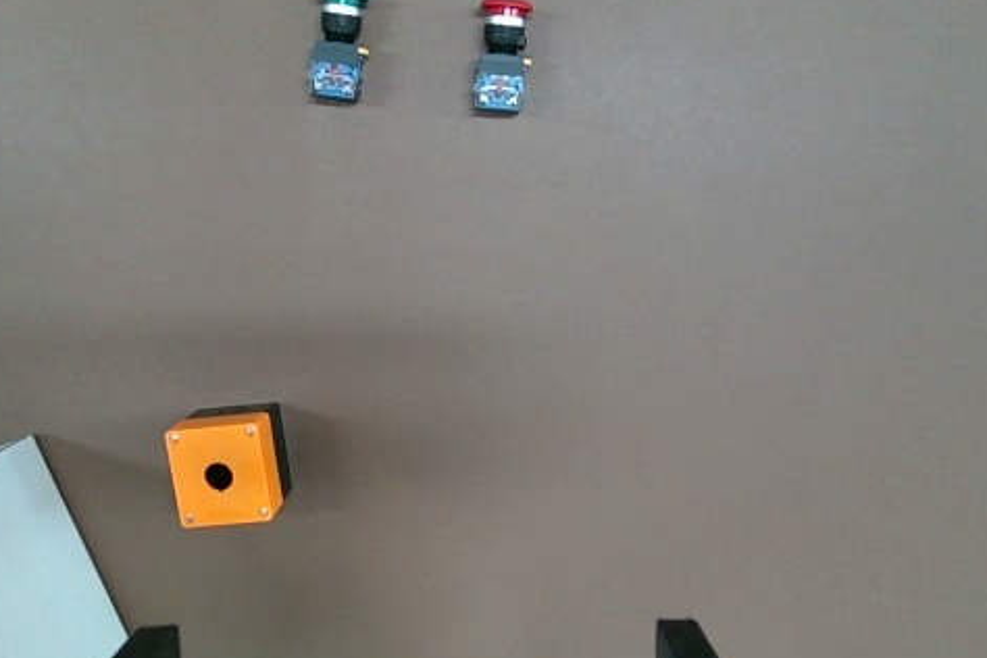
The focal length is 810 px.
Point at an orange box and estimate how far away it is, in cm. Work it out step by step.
Location: (230, 463)
Edges: (219, 413), (235, 525)
Span in the image = √((235 − 219)² + (525 − 413)²) = 113 px
Actual span ≈ 8.6 cm
Distance = focal length × actual span / span in the image = 810 × 8.6 / 113 = 61.6 cm
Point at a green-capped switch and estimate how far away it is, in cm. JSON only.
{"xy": [342, 42], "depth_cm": 58.9}
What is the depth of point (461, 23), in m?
0.602
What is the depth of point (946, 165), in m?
0.609
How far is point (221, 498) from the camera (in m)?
0.610
